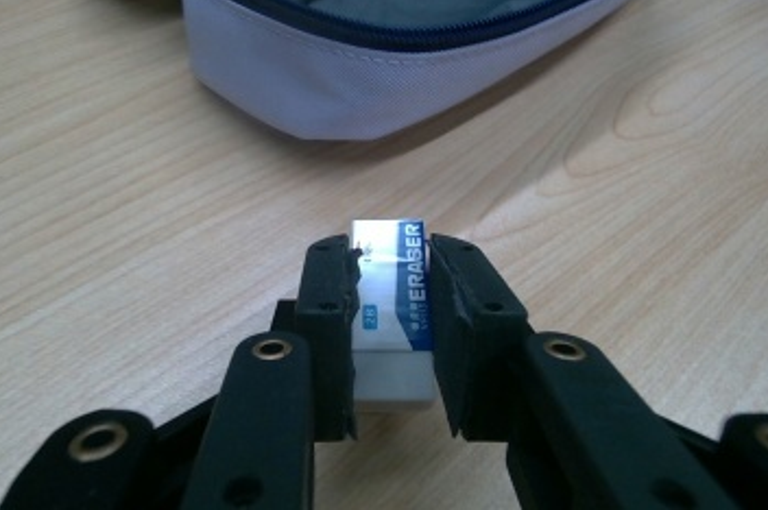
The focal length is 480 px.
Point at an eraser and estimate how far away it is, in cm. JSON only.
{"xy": [391, 330], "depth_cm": 9.7}
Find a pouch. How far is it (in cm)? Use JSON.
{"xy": [341, 62], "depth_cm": 12.1}
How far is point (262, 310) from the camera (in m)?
0.125
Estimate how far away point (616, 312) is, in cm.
12.7
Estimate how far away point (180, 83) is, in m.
0.180
